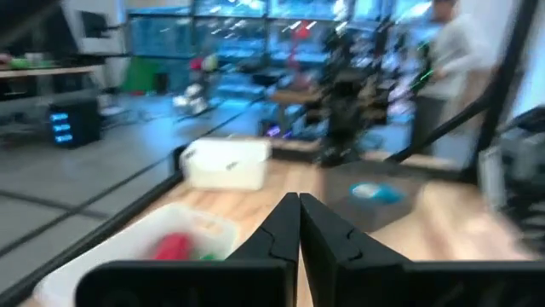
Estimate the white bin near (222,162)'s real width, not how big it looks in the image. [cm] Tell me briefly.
Around 19.9 cm, I'd say.
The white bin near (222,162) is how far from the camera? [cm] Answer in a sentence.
The white bin near (222,162) sits about 74.3 cm away.
